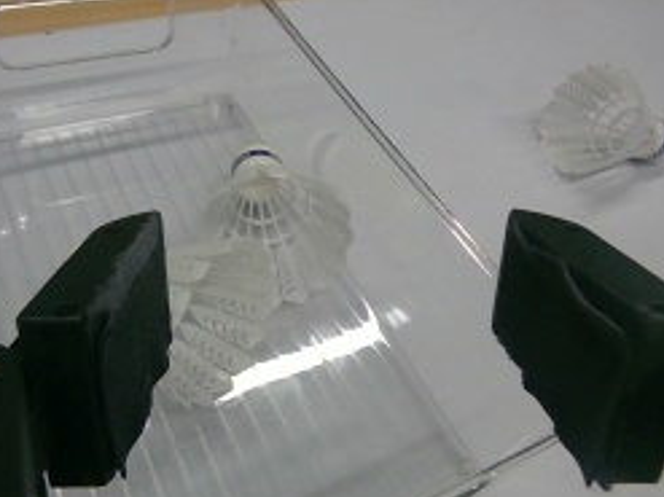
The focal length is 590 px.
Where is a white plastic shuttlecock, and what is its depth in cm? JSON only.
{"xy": [600, 127], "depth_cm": 35.5}
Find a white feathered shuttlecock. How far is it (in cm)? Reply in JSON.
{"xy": [216, 358], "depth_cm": 23.9}
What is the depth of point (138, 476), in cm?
20.7
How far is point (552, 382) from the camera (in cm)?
8.9
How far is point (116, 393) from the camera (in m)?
0.079
